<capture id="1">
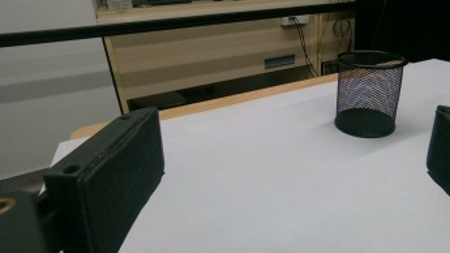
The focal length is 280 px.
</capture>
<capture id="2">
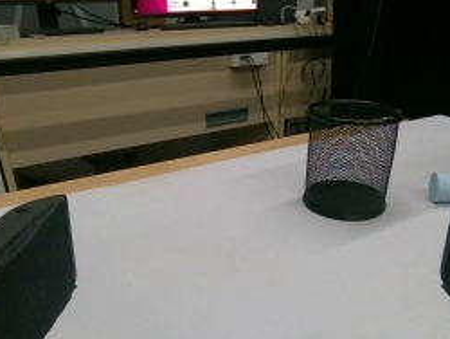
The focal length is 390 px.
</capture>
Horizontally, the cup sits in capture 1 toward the right.
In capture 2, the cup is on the right.
